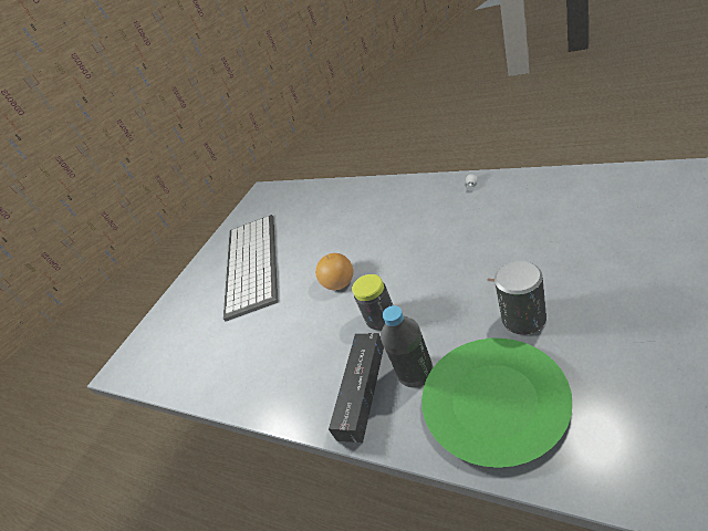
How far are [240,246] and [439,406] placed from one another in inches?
28.73

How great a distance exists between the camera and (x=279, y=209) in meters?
1.388

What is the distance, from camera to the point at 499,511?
140.7 centimetres

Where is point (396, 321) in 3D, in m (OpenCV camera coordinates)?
(0.065, 0.085, 0.731)

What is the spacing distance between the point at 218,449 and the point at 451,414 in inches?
55.26

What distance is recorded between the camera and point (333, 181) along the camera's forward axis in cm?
140.5

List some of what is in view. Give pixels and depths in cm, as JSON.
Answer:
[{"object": "jar", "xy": [372, 300], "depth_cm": 87.9}, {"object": "can", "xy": [521, 298], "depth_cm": 75.7}, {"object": "box", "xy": [357, 388], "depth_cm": 80.1}, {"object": "plate", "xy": [497, 403], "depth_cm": 74.3}]

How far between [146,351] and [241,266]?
0.966ft

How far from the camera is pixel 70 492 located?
1.955m

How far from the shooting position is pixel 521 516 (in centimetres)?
138.1

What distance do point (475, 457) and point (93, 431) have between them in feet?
6.729

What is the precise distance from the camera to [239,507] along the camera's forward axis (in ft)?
5.499

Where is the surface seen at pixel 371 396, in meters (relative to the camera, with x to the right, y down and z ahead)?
(0.029, 0.222, 0.817)

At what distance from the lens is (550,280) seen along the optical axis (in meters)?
0.889

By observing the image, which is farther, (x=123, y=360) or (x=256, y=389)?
(x=123, y=360)

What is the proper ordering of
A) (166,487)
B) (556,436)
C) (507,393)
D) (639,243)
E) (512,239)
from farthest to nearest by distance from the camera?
1. (166,487)
2. (512,239)
3. (639,243)
4. (507,393)
5. (556,436)

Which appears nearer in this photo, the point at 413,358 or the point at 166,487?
the point at 413,358

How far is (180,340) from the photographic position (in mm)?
1101
